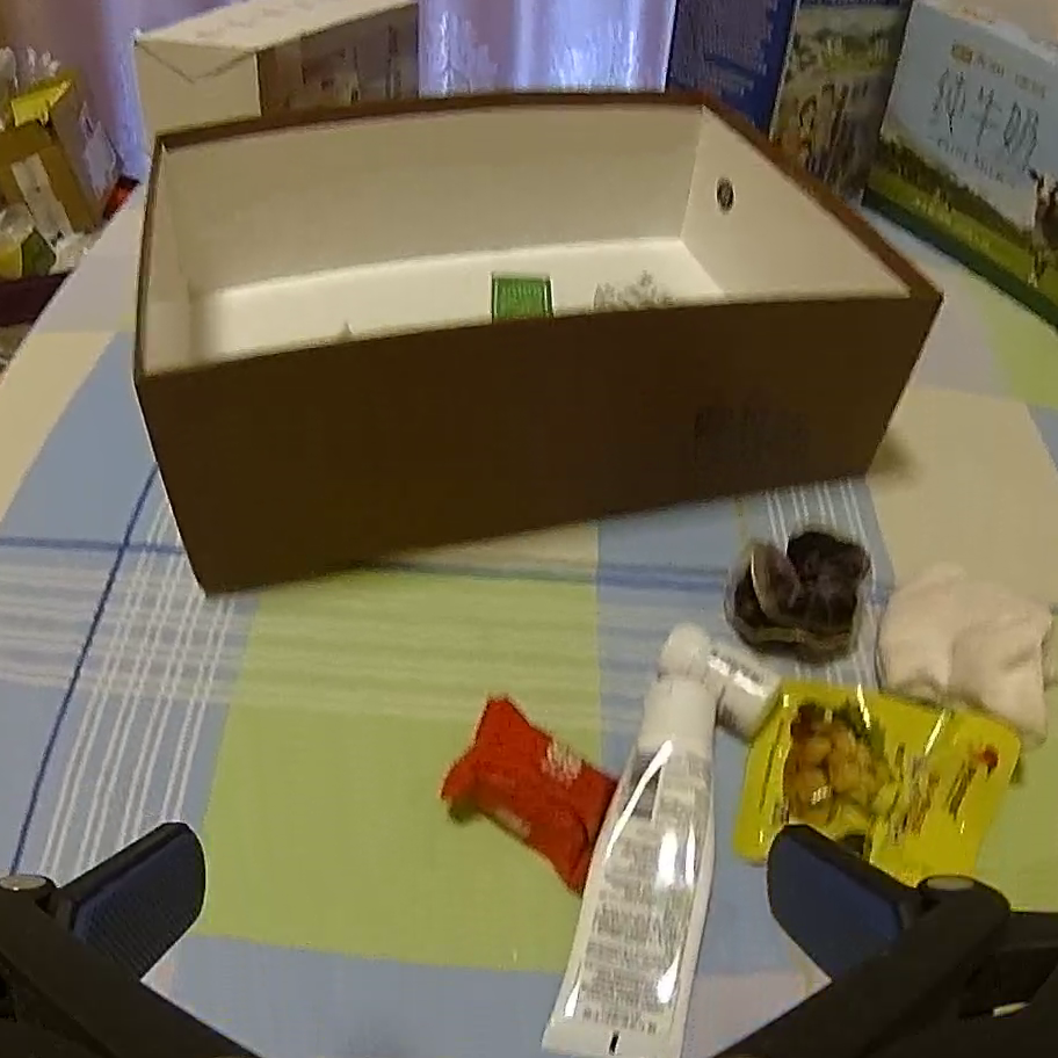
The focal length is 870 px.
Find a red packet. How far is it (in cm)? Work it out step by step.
Location: (529, 785)
Opposite edges: (466, 748), (599, 831)
Apparent size = √((599 - 466)² + (831 - 748)²) = 157 px
Actual size ≈ 5.4 cm
Distance from the camera = focal length · actual size / apparent size = 870 · 5.4 / 157 = 29.9 cm
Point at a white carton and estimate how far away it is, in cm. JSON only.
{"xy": [277, 60], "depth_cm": 47.1}
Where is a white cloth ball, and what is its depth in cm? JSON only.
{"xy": [969, 635], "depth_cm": 31.5}
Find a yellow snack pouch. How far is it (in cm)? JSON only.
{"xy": [877, 780], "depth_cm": 29.5}
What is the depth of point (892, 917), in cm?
9.2
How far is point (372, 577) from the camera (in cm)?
37.3
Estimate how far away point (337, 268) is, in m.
0.506
